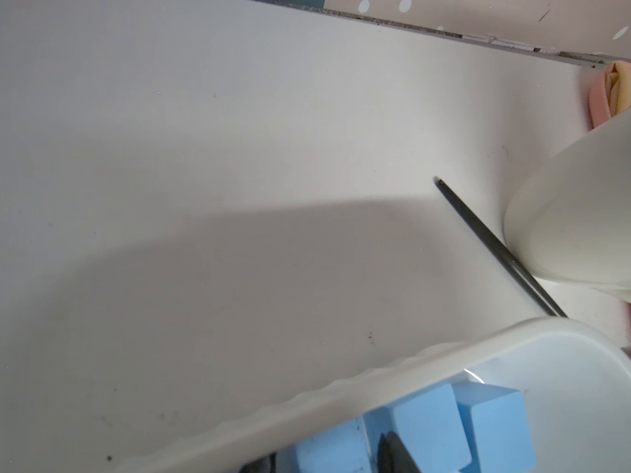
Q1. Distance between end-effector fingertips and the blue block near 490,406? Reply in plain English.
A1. Straight-line range from the fingertips to the blue block near 490,406: 0.075 m.

